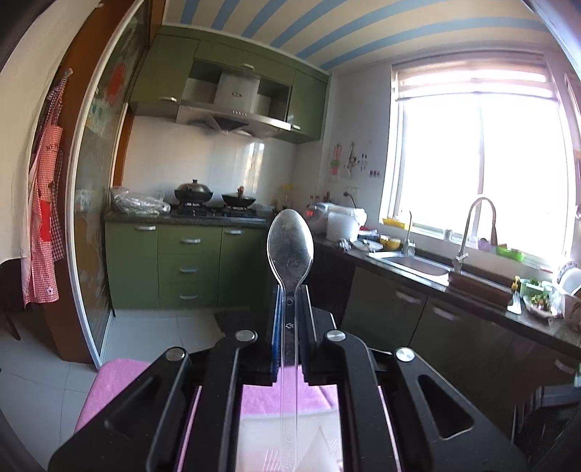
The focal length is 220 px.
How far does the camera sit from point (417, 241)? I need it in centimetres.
It's 129.7 centimetres away.

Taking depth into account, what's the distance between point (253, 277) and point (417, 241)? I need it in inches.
They're about 50.8 inches apart.

